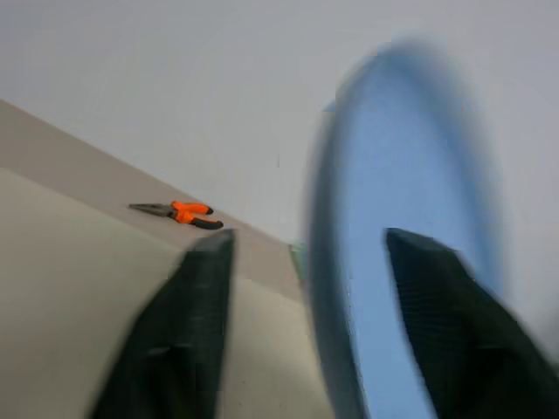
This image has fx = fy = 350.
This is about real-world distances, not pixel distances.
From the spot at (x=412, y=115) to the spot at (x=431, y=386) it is 153 mm.
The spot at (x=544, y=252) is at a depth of 789 mm.
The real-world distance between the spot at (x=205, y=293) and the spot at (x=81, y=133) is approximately 597 mm.
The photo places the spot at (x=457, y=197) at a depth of 216 mm.
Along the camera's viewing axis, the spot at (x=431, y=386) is 75 mm out.
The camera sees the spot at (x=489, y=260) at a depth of 227 mm.
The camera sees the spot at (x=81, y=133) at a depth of 559 mm.
